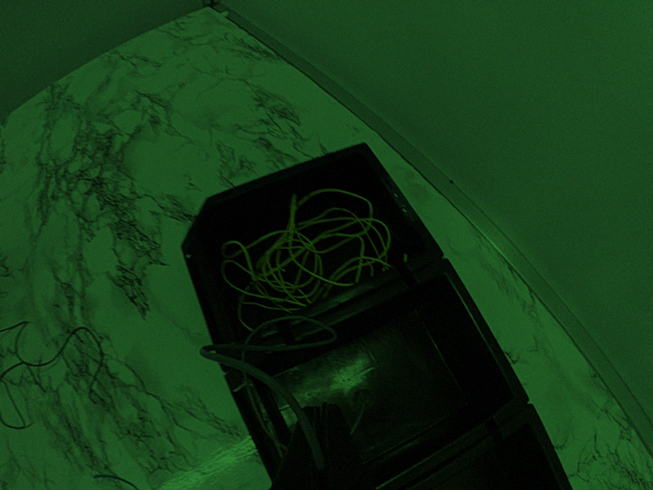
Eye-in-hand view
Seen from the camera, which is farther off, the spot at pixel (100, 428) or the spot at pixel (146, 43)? the spot at pixel (146, 43)
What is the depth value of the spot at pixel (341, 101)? 43.7 centimetres
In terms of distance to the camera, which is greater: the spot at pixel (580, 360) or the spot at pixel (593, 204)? the spot at pixel (580, 360)
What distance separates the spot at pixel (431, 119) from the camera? 36.0 centimetres
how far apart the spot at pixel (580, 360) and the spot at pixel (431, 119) 30.4 centimetres
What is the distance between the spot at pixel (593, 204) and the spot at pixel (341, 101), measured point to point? 32.4 centimetres
